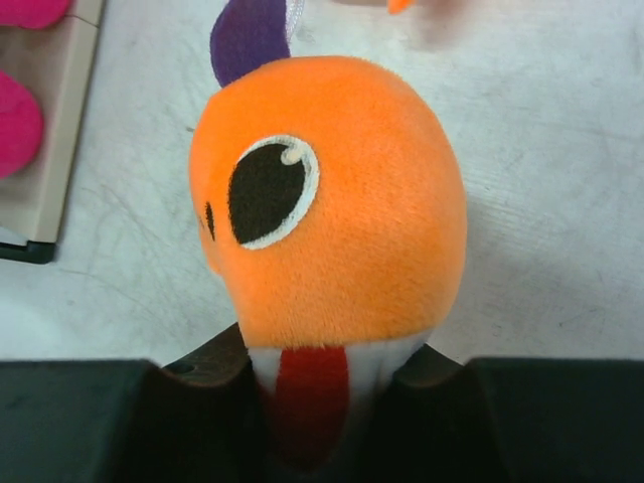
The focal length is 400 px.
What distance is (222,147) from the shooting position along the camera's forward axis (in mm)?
87

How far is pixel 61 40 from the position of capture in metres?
0.388

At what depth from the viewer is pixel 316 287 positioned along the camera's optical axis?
2.91 inches

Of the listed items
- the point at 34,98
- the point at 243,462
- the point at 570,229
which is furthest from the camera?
the point at 34,98

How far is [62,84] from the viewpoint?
15.26 inches

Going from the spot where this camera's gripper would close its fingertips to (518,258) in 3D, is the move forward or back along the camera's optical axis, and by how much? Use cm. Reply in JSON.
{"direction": "forward", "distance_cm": 9.2}

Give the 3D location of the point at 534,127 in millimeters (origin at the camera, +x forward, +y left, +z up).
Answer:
(239, -131, 69)

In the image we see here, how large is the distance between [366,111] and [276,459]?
0.248 ft

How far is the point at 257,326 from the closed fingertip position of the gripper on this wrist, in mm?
71

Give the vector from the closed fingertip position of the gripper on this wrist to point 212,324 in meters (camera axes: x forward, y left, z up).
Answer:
(0.187, 0.088, -0.053)

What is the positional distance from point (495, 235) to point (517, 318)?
0.052 m

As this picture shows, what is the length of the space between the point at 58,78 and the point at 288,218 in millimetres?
432

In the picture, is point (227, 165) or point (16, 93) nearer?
point (227, 165)

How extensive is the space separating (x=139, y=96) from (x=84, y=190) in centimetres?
11.8

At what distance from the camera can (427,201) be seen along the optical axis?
0.246 feet

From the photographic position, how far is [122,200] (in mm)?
387

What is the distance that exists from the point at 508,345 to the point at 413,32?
0.710 feet

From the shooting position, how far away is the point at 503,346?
243mm

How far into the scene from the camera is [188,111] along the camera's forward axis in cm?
35.5

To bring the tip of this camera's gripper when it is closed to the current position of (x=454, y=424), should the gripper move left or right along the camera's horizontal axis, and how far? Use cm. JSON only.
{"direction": "right", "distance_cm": 1.6}

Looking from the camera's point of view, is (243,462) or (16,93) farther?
(16,93)

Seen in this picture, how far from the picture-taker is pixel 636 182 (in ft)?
0.712

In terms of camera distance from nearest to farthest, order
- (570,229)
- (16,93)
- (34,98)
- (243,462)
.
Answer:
(243,462) < (570,229) < (16,93) < (34,98)

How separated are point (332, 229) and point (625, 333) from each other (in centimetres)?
22.7

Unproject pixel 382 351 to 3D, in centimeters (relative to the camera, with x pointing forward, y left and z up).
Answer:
(7.6, -1.2, -2.1)

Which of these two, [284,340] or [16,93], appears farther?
[16,93]

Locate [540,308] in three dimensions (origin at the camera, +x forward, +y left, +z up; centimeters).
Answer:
(23.5, -13.2, -4.1)
